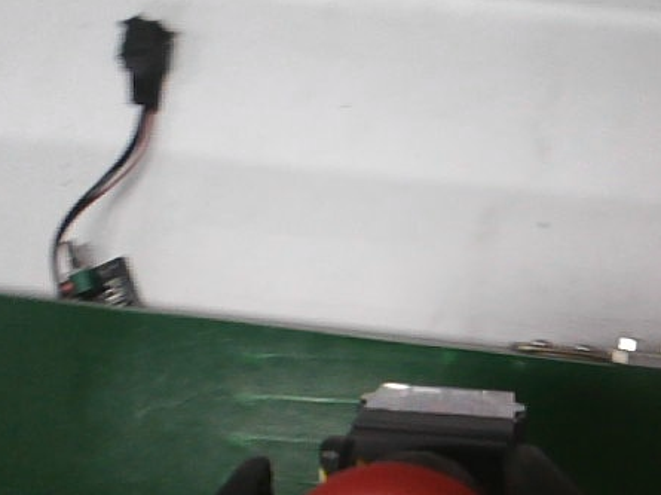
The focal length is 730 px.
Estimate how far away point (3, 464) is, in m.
0.278
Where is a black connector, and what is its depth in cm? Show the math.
Position in the image: (147, 39)
Endpoints: (138, 104), (148, 21)
Span in the image = sqrt((148 - 138)^2 + (104 - 21)^2) = 84 px
Actual span ≈ 3.7 cm
Distance = focal length * actual span / span in the image = 730 * 3.7 / 84 = 32.2 cm
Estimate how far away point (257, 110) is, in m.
0.344
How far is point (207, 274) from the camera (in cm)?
34.3
